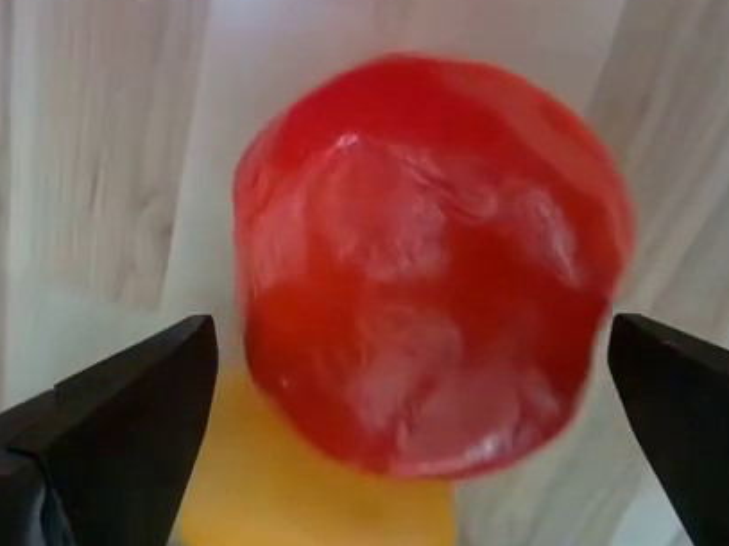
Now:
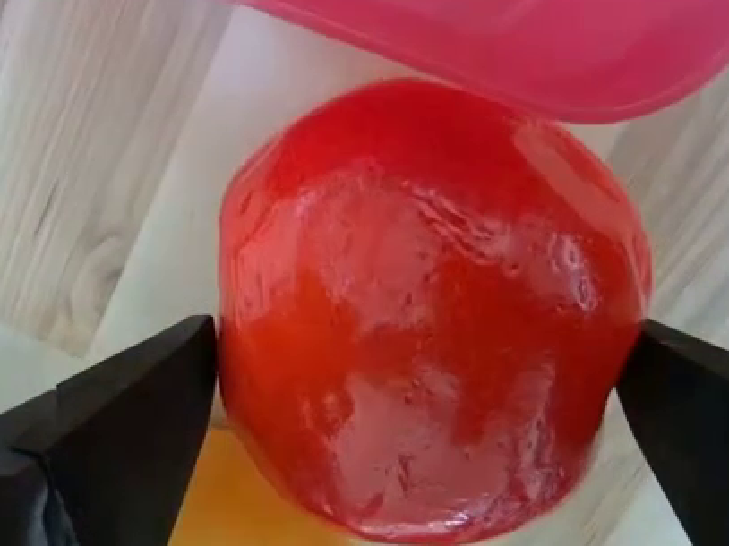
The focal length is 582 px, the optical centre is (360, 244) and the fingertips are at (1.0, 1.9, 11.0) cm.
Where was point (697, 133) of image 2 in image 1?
out of view
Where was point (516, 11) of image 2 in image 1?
out of view
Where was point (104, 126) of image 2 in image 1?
[126, 91]
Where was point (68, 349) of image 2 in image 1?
[142, 306]
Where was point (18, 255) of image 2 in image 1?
[80, 227]
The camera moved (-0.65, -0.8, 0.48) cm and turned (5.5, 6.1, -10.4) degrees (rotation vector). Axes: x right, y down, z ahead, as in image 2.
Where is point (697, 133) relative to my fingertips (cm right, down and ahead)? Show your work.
In image 1: out of view, so can't triangulate
Estimated depth ~ 13.6 cm
Right of the camera = (x - centre x) * depth / focal length = (697 - 360) * 13.6 / 582 = 7.9 cm
Down from the camera = (y - centre y) * depth / focal length = (133 - 244) * 13.6 / 582 = -2.6 cm
Offset = (right, down, depth) - fingertips = (7.9, -2.6, 13.6) - (1.0, 1.9, 11.0) = (6.9, -4.5, 2.6) cm
Between the fingers? no
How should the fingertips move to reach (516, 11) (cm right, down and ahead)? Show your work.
In image 1: out of view, so can't triangulate
Estimated depth ~ 12.7 cm
Right of the camera = (x - centre x) * depth / focal length = (516 - 360) * 12.7 / 582 = 3.4 cm
Down from the camera = (y - centre y) * depth / focal length = (11 - 244) * 12.7 / 582 = -5.1 cm
Offset = (right, down, depth) - fingertips = (3.4, -5.1, 12.7) - (1.0, 1.9, 11.0) = (2.4, -7.0, 1.7) cm
Between the fingers? no
